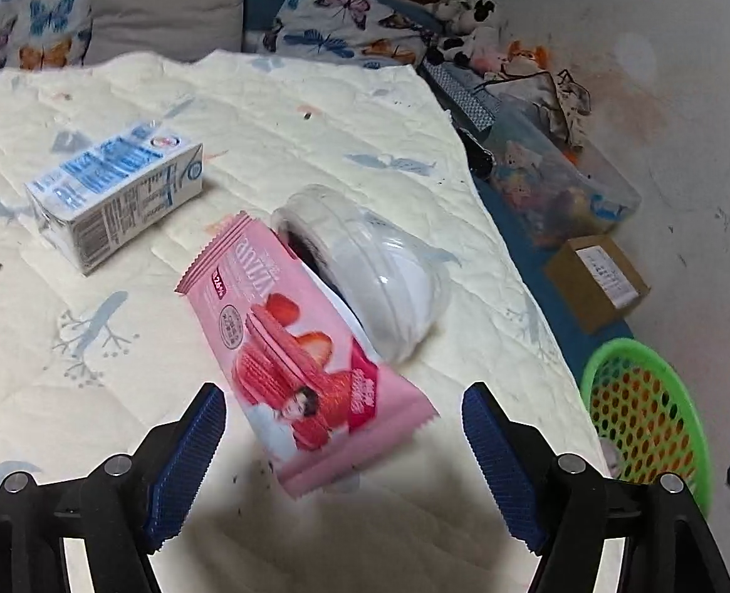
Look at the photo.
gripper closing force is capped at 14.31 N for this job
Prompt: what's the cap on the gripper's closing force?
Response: it's capped at 14.31 N.

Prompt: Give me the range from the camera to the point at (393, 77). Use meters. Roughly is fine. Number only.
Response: 0.46

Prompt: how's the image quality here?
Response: it's a bit soft and grainy, with the bed well lit and the background dimmer.

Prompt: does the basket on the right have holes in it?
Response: yes, its side is covered in holes.

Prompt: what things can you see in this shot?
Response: there's a drink carton, a pink snack packet, a clear plastic container, a patterned quilt, a green basket, a small cardboard box, some butterfly-print fabric and a clear storage bin.

